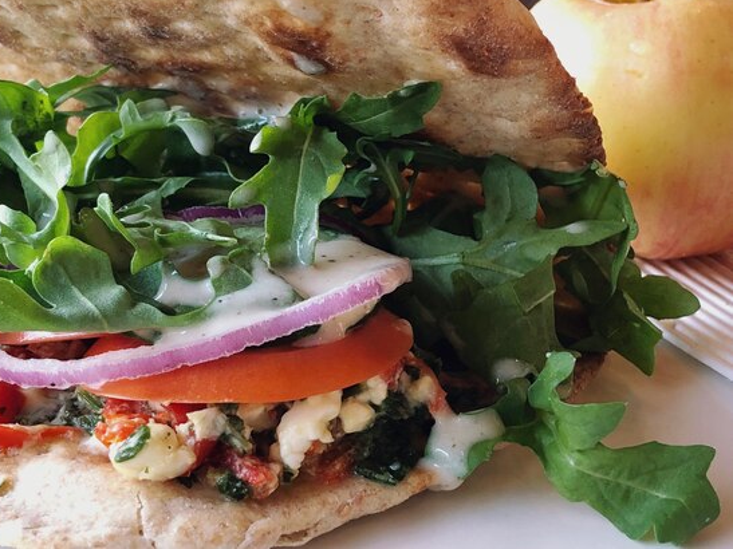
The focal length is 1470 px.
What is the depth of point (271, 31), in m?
0.258
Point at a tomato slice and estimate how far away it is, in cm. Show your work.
Position in the image: (270, 368)
Endpoints: (93, 390), (412, 344)
Size in the image = sqrt((412 - 93)**2 + (390 - 344)**2) = 322 px
Actual size ~ 5.4 cm
Distance from the camera = focal length * actual size / size in the image = 1470 * 5.4 / 322 = 24.7 cm
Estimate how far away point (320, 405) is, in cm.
24.8
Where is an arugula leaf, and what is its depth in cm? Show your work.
Position in the image: (607, 470)
Endpoints: (505, 401), (709, 521)
Size in the image = sqrt((709 - 505)**2 + (521 - 401)**2) = 237 px
Actual size ~ 3.9 cm
Distance from the camera = focal length * actual size / size in the image = 1470 * 3.9 / 237 = 24.2 cm
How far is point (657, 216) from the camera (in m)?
0.342
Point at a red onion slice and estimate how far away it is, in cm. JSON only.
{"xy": [208, 347], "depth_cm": 24.2}
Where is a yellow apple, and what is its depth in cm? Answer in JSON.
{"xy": [658, 95], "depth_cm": 32.9}
